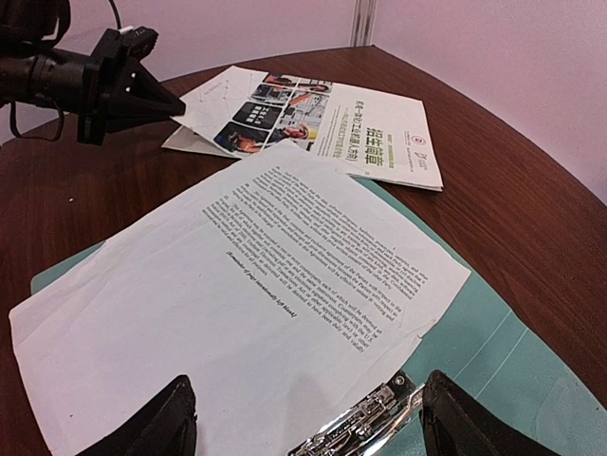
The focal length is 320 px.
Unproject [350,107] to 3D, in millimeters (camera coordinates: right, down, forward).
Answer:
(57, -149, 387)

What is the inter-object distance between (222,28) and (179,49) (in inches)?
3.12

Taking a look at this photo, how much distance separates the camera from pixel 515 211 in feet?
0.932

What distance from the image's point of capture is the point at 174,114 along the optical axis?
0.285 m

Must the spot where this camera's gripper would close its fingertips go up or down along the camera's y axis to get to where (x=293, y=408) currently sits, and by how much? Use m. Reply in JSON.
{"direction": "down", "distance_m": 0.047}

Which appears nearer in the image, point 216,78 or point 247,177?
point 247,177

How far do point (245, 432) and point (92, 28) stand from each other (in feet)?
1.655

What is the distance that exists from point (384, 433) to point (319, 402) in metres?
0.042

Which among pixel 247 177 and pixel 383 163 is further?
pixel 383 163

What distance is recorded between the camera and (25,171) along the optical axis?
0.286 metres

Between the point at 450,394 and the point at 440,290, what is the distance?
0.150 meters

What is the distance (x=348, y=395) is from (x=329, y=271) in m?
0.085

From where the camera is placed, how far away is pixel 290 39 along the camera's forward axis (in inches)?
21.18

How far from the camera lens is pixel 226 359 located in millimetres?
175

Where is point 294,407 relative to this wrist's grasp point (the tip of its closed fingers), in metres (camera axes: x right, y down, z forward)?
(-0.007, 0.046, 0.066)

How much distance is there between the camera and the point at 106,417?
0.459 feet

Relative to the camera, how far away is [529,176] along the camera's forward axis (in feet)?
1.081

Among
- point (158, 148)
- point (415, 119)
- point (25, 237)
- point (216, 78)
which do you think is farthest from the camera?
point (216, 78)

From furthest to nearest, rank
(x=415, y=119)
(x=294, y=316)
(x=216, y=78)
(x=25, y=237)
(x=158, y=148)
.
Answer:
(x=216, y=78)
(x=415, y=119)
(x=158, y=148)
(x=25, y=237)
(x=294, y=316)

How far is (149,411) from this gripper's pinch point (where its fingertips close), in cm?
4.9

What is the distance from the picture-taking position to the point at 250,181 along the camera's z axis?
272 millimetres

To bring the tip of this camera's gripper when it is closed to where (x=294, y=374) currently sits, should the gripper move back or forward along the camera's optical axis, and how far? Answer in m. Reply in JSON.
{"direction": "forward", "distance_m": 0.078}

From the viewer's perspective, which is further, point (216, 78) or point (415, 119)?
point (216, 78)

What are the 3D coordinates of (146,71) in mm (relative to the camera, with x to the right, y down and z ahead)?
(-154, -150, 264)

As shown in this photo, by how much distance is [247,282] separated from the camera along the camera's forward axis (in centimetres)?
21.0

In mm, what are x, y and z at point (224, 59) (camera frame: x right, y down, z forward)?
(-138, -286, 493)

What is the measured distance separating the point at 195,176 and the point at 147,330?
153 mm
